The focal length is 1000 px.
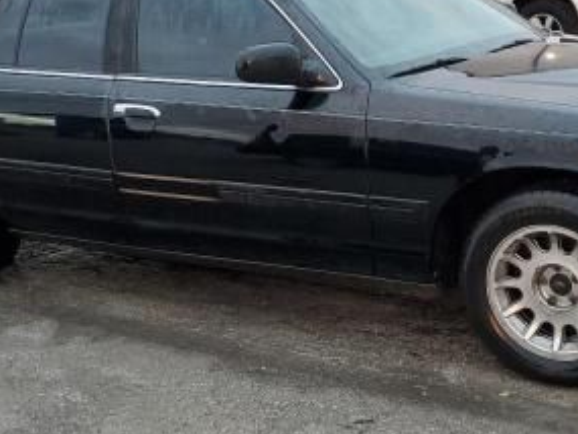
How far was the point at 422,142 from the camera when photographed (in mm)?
3439

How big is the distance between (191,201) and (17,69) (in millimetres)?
1180

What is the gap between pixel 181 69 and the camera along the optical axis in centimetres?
407

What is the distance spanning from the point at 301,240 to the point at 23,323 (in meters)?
1.45

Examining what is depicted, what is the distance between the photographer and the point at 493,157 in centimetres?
331

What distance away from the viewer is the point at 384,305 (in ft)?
14.4

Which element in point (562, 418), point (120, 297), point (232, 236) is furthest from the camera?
point (120, 297)

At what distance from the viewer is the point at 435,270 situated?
142 inches

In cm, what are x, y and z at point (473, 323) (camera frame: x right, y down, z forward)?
(66, 38, 357)

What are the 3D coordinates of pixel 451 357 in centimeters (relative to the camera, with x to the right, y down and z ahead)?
(61, 53, 378)

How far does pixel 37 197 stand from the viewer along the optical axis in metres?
4.59

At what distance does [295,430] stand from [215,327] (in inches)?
40.5

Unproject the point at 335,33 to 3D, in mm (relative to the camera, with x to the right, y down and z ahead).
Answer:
(177, -698, 3765)

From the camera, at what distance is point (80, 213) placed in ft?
14.6

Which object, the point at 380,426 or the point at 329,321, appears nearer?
the point at 380,426

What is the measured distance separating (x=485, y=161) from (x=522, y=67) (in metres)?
0.59

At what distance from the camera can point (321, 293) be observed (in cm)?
460

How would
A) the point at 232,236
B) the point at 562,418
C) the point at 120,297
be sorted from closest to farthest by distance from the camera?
1. the point at 562,418
2. the point at 232,236
3. the point at 120,297

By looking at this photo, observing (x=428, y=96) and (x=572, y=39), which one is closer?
(x=428, y=96)

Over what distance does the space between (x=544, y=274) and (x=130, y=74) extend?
190cm

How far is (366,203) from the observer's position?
361 centimetres

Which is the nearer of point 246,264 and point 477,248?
point 477,248

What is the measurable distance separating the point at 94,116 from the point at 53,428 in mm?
1350
